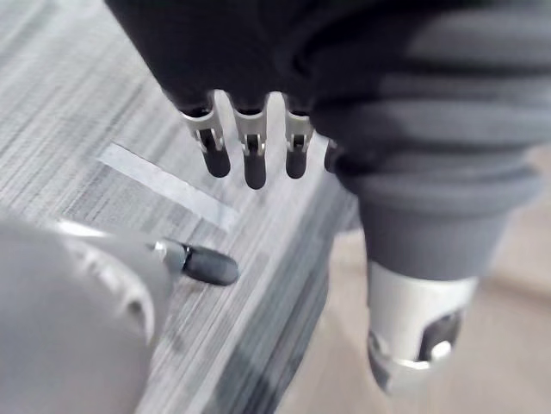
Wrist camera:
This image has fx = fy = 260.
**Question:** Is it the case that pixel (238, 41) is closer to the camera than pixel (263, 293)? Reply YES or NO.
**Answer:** YES

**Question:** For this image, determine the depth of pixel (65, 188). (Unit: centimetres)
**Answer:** Roughly 50.0 centimetres from the viewpoint.

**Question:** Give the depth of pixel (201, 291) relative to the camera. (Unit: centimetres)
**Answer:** The depth is 57.0 centimetres.

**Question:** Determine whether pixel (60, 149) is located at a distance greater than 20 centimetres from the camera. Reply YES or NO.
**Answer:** YES

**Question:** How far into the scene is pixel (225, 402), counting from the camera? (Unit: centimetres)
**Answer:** It's roughly 56.0 centimetres from the lens.

